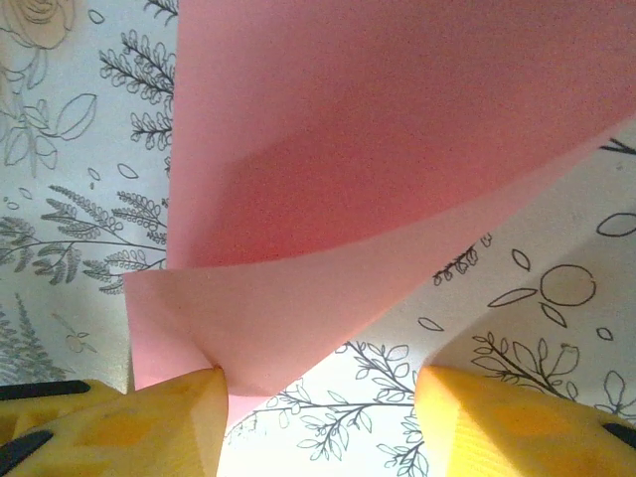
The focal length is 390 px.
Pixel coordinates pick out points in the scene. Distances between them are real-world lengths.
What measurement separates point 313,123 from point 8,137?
0.103m

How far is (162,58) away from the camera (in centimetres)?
8.8

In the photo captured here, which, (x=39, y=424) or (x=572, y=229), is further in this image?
(x=39, y=424)

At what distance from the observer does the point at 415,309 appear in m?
0.086

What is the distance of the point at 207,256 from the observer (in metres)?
0.098

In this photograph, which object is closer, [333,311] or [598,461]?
[598,461]

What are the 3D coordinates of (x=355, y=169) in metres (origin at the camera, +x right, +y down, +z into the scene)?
(0.007, -0.014, 0.078)

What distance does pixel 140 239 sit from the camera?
11.2 centimetres

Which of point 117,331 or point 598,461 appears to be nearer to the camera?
point 598,461

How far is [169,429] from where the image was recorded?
6.3 centimetres

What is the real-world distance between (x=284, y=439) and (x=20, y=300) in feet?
0.381

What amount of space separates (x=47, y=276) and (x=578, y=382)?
16.1 cm

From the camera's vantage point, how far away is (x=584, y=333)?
74 mm

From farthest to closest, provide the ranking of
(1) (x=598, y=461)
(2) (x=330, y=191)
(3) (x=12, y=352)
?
(3) (x=12, y=352) → (2) (x=330, y=191) → (1) (x=598, y=461)

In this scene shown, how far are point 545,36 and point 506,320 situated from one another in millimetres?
52

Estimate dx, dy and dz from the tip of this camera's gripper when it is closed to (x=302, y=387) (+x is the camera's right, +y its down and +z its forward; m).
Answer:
(-0.006, 0.006, 0.014)

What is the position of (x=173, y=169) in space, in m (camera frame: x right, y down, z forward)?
(-0.037, -0.017, 0.097)

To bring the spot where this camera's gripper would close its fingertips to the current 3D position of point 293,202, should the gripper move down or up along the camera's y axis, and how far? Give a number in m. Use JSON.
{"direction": "up", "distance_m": 0.043}

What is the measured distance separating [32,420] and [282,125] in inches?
4.81

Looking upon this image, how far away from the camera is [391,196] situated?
77mm

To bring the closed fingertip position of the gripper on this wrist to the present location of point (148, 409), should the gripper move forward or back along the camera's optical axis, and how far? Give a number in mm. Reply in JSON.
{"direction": "back", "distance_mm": 23}

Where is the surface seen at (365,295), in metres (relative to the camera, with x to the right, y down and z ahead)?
(0.010, 0.013, 0.088)

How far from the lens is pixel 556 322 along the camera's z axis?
7.5cm

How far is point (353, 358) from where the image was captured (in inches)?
3.83

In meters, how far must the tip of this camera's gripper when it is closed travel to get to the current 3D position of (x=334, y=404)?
0.016

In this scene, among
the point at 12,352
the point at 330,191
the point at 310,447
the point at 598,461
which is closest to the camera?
the point at 598,461

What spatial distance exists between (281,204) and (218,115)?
24 mm
